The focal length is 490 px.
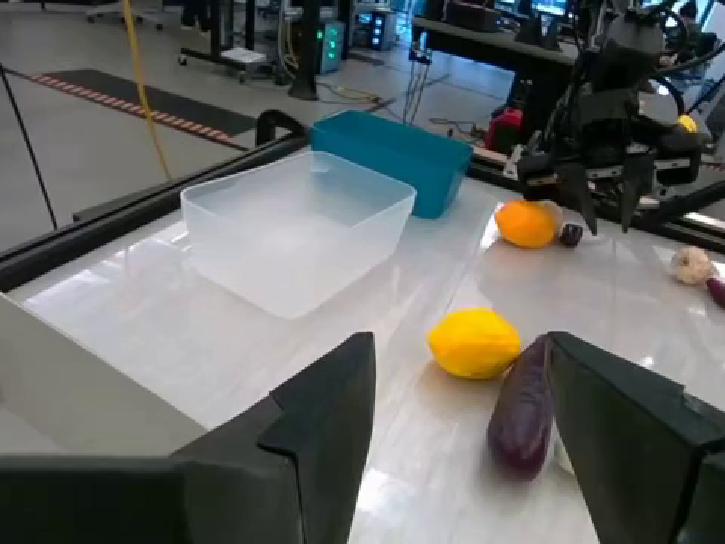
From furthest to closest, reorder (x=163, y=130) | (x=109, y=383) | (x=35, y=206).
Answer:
(x=163, y=130)
(x=35, y=206)
(x=109, y=383)

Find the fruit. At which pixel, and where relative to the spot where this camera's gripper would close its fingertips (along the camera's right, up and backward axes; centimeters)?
(475, 340), offset (5.7, -2.8, -22.8)

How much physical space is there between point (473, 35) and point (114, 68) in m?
3.53

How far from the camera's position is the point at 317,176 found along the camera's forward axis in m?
0.54

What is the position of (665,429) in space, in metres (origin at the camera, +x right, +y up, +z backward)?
(0.040, -0.021, -0.060)

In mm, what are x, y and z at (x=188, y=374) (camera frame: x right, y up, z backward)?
(-112, -66, -330)

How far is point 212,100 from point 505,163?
3.27m

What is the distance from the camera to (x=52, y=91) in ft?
10.69

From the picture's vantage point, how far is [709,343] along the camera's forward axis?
439 mm

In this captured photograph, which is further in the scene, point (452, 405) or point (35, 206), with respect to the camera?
point (35, 206)

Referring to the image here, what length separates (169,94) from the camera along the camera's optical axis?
356.4cm

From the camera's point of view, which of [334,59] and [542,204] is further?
[334,59]

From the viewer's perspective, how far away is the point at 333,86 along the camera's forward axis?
4.29m

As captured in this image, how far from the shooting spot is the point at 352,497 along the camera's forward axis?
0.282 ft

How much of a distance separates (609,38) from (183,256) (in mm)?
471

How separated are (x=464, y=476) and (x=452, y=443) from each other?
24 millimetres

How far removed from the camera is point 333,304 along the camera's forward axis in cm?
41.6

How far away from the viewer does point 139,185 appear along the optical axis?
7.818 ft
